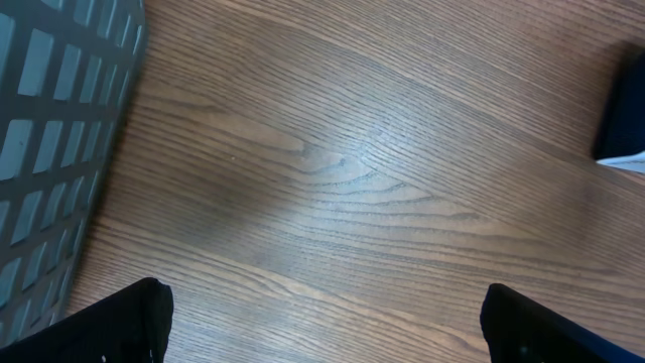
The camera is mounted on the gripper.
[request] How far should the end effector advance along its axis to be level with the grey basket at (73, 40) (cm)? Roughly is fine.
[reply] Around 9 centimeters
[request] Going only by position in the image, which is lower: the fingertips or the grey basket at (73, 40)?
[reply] The fingertips
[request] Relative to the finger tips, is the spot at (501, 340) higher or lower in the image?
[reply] Lower
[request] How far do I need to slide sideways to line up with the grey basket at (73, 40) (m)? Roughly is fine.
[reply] 0.11 meters left
